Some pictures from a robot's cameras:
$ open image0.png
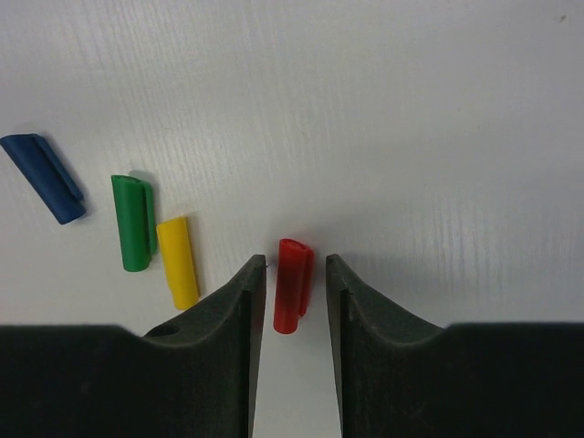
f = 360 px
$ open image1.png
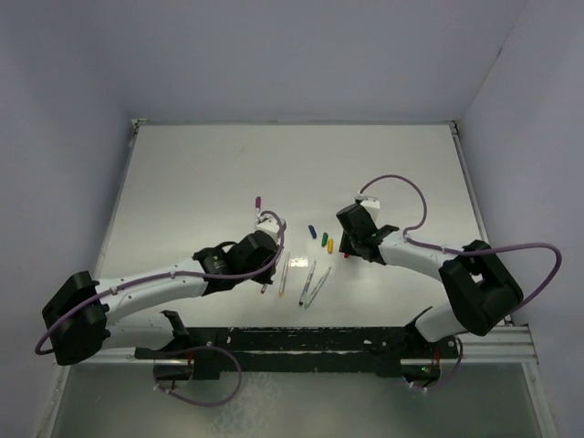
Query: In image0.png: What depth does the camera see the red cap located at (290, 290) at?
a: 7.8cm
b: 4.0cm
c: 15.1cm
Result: c
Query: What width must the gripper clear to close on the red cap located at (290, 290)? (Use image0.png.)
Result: 1.5cm
